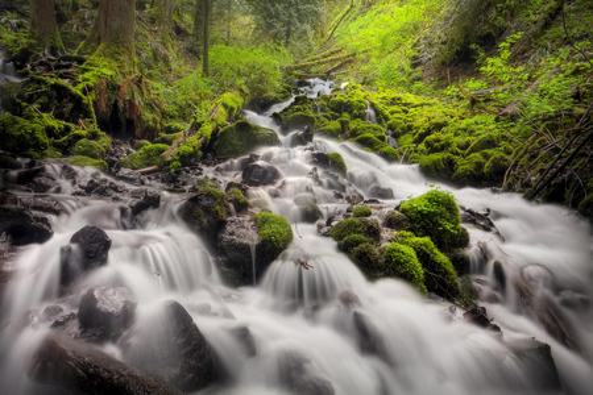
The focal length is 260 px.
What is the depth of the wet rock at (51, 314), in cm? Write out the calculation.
Edges: (39, 321), (62, 307)
Actual size ~ 27.2 cm
Size in the image = sqrt((62 - 39)**2 + (321 - 307)**2) = 27 px
Distance = focal length * actual size / size in the image = 260 * 27.2 / 27 = 261.9 cm
